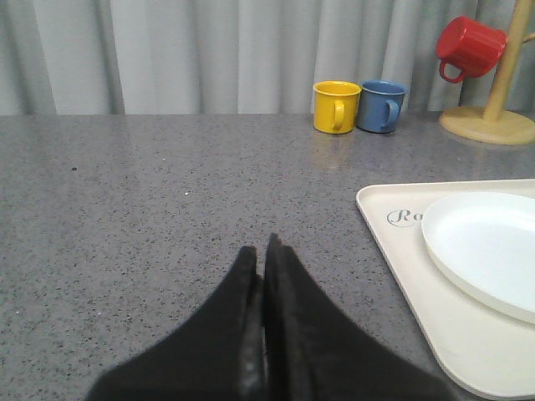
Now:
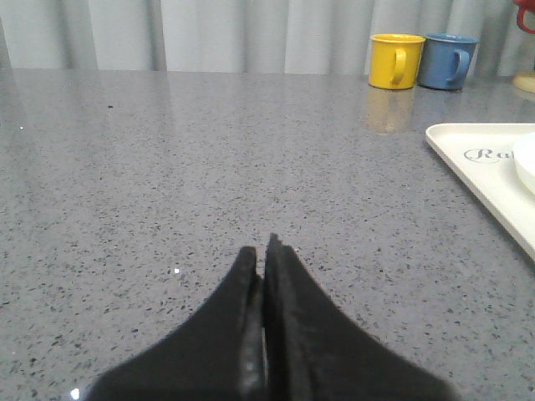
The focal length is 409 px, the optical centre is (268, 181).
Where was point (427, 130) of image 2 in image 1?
[357, 194]
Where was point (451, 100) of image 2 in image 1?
[384, 147]
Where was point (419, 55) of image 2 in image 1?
[356, 103]
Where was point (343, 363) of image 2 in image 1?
on the gripper
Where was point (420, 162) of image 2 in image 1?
[350, 228]
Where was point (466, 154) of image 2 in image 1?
[389, 216]
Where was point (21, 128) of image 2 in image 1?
out of view
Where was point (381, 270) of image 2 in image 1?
hidden
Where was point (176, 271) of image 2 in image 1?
hidden
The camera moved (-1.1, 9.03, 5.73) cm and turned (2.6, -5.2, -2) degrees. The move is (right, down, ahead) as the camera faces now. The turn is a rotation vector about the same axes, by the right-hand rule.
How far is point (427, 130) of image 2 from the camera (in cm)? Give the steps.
In image 1: (357, 194)
Lens distortion: small
Corrected for the turn = (357, 194) rotated by (-2.6, 5.2, 2) degrees = (396, 217)
Parallax in y = 217 − 130 = 87 px
Pixels from centre = 217 − 181 = 36 px
Depth = (focal length × move down − pixels from centre × move ahead) / parallax = (409 × 9.03 − 36 × 5.73) / 87 = (3693.27 − 206.28) / 87 = 3486.99 / 87 = 40.1 cm
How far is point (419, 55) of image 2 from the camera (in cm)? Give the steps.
In image 1: (356, 103)
Lens distortion: small
Corrected for the turn = (356, 103) rotated by (-2.6, 5.2, 2) degrees = (397, 124)
Parallax in y = 124 − 55 = 69 px
Pixels from centre = 124 − 181 = -57 px
Depth = (focal length × move down − pixels from centre × move ahead) / parallax = (409 × 9.03 − (-57) × 5.73) / 69 = (3693.27 − (-326.61)) / 69 = 4019.88 / 69 = 58.3 cm
